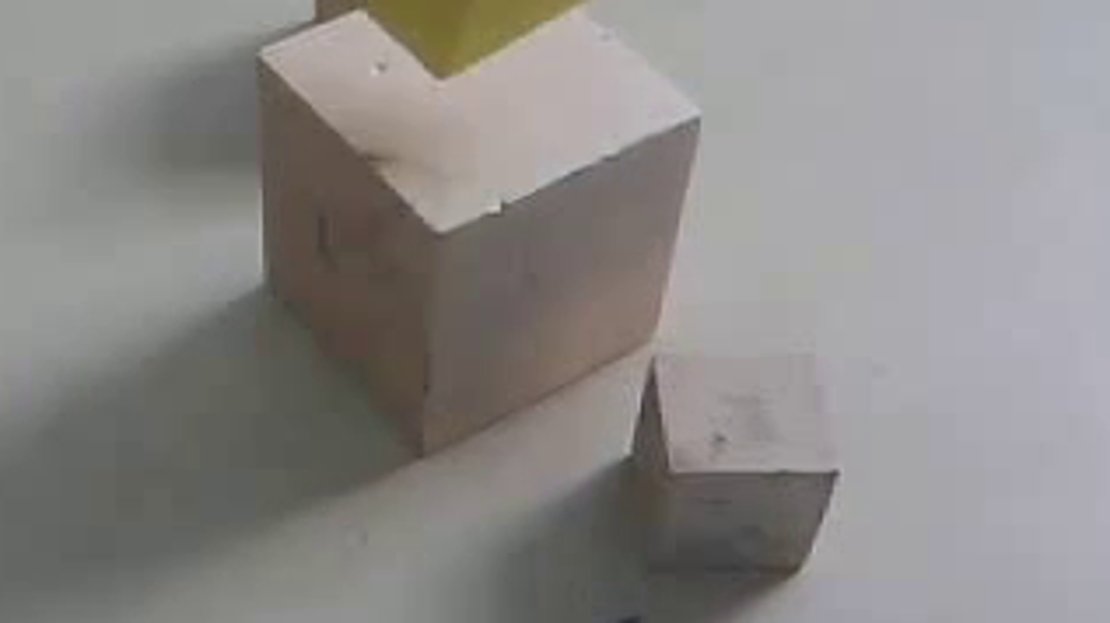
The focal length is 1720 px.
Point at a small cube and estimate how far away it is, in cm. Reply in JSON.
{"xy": [740, 460], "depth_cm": 40.6}
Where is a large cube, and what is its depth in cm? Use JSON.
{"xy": [477, 218], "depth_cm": 39.6}
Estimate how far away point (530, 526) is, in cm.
44.3
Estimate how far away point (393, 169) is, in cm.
40.3
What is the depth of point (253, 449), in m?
0.457
